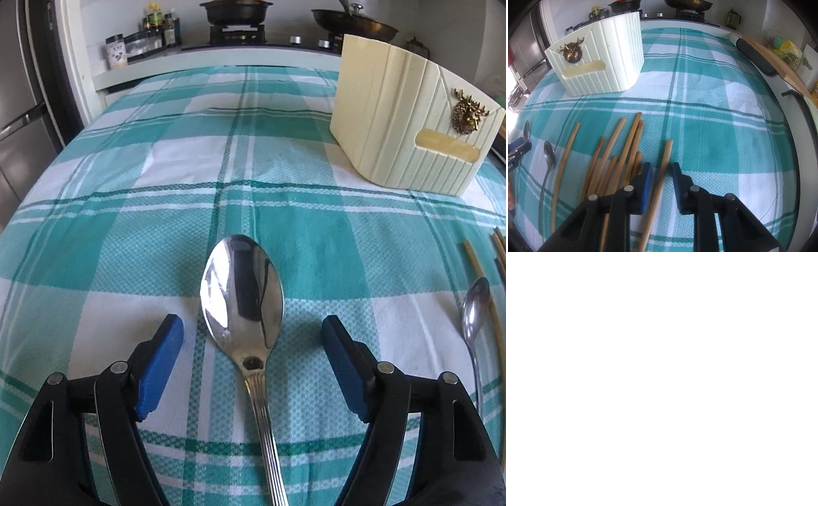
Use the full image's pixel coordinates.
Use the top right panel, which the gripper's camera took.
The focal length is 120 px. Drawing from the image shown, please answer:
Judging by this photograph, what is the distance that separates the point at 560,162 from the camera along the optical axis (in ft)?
0.414

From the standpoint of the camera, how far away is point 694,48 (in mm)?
281

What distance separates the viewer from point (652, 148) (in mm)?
137

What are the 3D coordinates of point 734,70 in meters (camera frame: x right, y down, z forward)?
(0.184, -0.159, 0.224)

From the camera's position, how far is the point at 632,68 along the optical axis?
0.168m

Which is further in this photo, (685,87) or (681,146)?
(685,87)

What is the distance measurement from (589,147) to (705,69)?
25.7 cm

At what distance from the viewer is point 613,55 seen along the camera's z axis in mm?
125

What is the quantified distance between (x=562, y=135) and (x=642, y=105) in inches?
5.81

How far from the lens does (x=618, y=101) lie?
17.4 centimetres

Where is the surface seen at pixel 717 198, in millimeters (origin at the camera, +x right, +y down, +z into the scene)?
(38, 43, 65)

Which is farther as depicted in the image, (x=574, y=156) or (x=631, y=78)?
(x=631, y=78)

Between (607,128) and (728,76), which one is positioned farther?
(728,76)

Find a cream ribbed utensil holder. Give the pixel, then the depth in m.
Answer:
(616, 54), 0.127 m

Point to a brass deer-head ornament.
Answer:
(572,51)

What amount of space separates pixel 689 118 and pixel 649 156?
0.073 metres

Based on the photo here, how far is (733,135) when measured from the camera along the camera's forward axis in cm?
14.2

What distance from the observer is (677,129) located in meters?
0.149

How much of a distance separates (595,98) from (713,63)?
270 millimetres
